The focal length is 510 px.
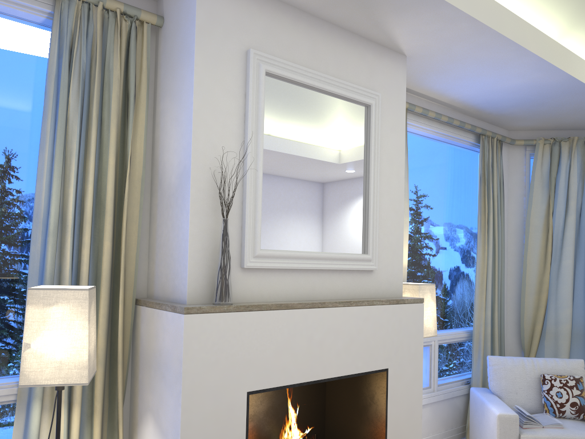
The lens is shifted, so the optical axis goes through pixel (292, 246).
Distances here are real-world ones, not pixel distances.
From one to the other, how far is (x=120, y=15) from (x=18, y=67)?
1.54 feet

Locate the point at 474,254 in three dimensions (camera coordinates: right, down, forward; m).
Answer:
(1.49, 0.07, 4.15)

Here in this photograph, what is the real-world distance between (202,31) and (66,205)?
889 mm

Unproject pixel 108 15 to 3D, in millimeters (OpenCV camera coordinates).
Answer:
(-777, -977, 2135)

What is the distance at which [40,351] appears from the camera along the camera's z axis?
1.64 metres

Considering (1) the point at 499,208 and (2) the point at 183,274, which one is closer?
(2) the point at 183,274

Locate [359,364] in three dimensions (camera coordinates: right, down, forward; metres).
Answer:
(0.33, 0.58, 2.47)

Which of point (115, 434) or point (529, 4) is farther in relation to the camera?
point (529, 4)

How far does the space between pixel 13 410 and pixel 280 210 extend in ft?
4.40

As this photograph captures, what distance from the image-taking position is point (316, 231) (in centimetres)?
242

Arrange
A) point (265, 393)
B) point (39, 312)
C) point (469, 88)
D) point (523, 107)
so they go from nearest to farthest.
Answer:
point (39, 312) < point (265, 393) < point (469, 88) < point (523, 107)

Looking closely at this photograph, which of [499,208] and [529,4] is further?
[499,208]

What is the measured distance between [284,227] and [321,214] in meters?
0.24

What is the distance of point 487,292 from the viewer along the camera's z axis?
3.96m

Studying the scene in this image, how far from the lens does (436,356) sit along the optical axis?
3680 mm

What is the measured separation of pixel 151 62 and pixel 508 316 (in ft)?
11.5

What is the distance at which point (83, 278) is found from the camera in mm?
2019

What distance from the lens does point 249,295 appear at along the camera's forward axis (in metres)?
2.19

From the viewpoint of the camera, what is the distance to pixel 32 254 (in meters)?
1.99

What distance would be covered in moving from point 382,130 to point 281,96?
0.70 meters

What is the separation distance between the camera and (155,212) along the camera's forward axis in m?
2.26

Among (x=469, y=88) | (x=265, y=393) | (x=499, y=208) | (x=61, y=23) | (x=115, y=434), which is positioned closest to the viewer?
(x=61, y=23)

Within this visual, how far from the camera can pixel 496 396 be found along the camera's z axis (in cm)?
337
